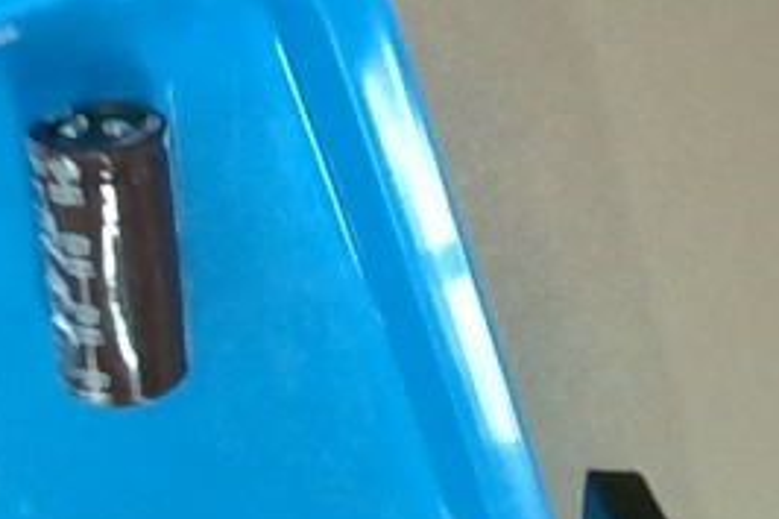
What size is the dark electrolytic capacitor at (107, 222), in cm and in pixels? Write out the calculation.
Real span ≈ 6.7 cm
Edge pixels: (93, 103), (130, 405)
Span in pixels = √((130 - 93)² + (405 - 103)²) = 304 px
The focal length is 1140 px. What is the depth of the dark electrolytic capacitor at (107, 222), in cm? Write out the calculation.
Distance = focal length × real span / span in pixels = 1140 × 6.7 / 304 = 25.1 cm
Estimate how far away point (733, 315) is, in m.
0.292
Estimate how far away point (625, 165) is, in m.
0.274
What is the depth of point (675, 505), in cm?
31.1
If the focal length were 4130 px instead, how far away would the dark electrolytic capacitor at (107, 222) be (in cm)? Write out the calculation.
Distance = focal length × real span / span in pixels = 4130 × 6.7 / 304 = 91.0 cm
